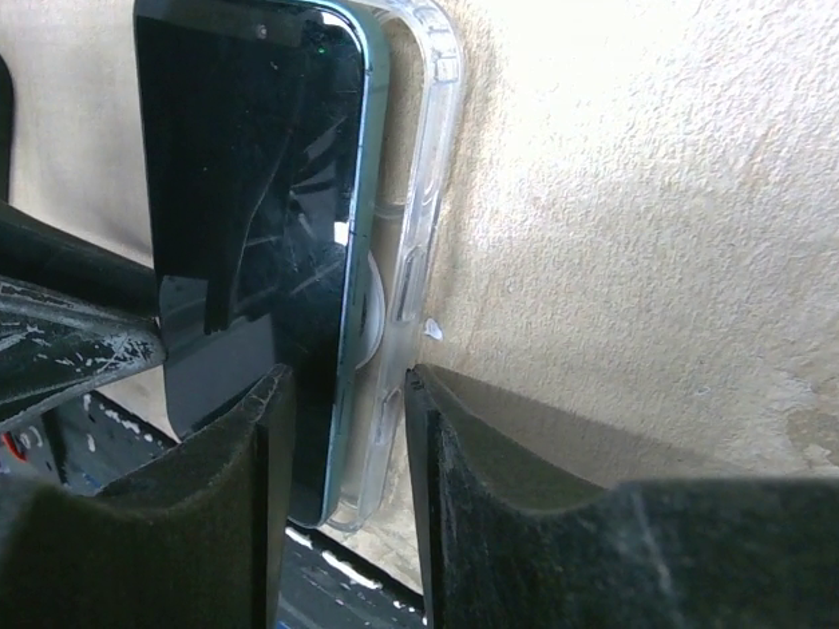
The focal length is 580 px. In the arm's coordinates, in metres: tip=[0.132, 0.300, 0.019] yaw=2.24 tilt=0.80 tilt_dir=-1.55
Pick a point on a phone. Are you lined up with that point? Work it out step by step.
Phone: at (261, 60)
Going straight down, the gripper lands at: (351, 376)
Gap right in the image ≈ -0.019 m
Gap up in the image ≈ 0.075 m
Image right, in the arm's axes = (cos(yaw), sin(yaw)) = (cos(2.24), sin(2.24)) = (-0.620, 0.784)
Image up, in the arm's axes = (-sin(yaw), cos(yaw)) = (-0.784, -0.620)
Move = gap right × image right + gap up × image up = -0.019 × (-0.620, 0.784) + 0.075 × (-0.784, -0.620) = (-0.047, -0.061) m
Target = tip + move = (0.132, 0.300) + (-0.047, -0.061) = (0.085, 0.239) m
Length of the move = √((-0.047)² + (-0.061)²) = 0.077 m
Lined up (within 0.02 m)? 0.077 ≥ 0.02, so no
